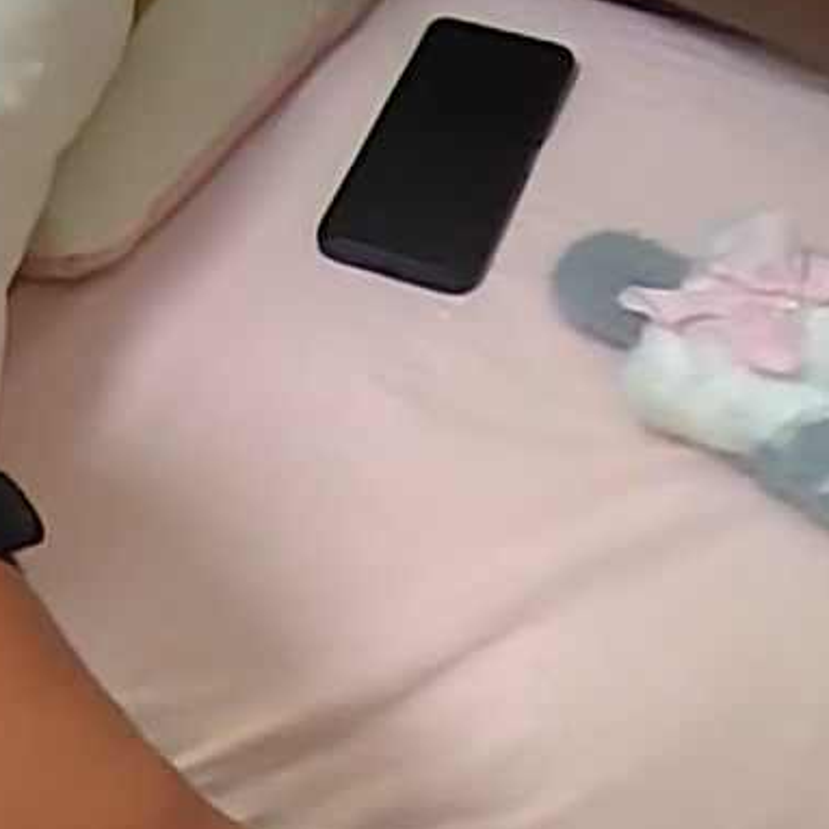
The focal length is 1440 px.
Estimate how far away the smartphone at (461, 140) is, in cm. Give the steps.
Edge pixels: (502, 30), (389, 278)
Actual size across the view ≈ 13.4 cm
Size in pixels = √((502 - 389)² + (278 - 30)²) = 273 px
Depth = focal length × actual size / size in pixels = 1440 × 13.4 / 273 = 70.7 cm
